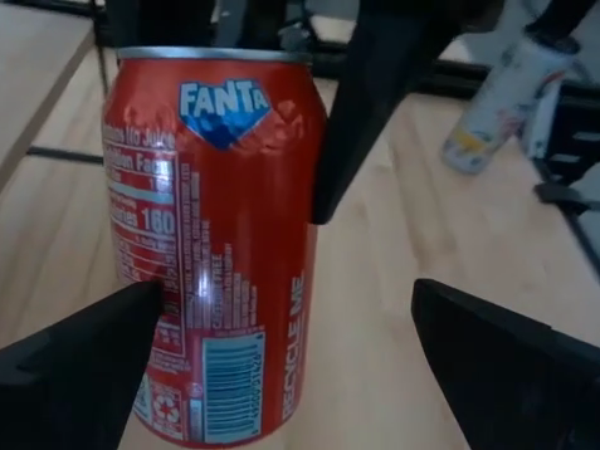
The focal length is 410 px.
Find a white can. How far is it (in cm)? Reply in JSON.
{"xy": [533, 64], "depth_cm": 37.8}
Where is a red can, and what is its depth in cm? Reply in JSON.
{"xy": [215, 112], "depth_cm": 9.5}
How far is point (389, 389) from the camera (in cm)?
31.3
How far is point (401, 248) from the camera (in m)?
0.400
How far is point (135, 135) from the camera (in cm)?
9.8
